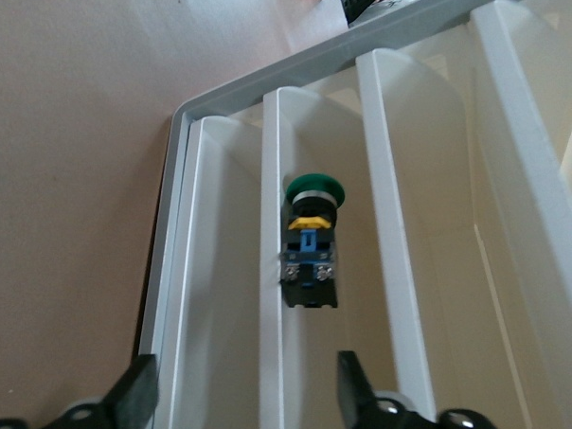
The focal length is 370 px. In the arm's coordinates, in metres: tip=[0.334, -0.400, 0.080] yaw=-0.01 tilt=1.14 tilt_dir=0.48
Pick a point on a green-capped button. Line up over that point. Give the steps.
Green-capped button: at (312, 241)
Where the gripper would land: (118, 366)
Error right in the picture ~ 0.017 m
Error up in the picture ~ 0.058 m
Picture right, in the arm's axes = (cos(yaw), sin(yaw)) = (cos(-0.01), sin(-0.01)) = (1.000, -0.010)
Picture up, in the arm's axes = (-sin(yaw), cos(yaw)) = (0.010, 1.000)
Move = error right * picture right + error up * picture up = 0.017 * (1.000, -0.010) + 0.058 * (0.010, 1.000) = (0.018, 0.058) m
Goal = tip + move = (0.334, -0.400) + (0.018, 0.058) = (0.352, -0.342) m
Length of the move = sqrt(0.018**2 + 0.058**2) = 0.061 m
Lined up already (within 0.02 m)? 0.061 >= 0.02, so no
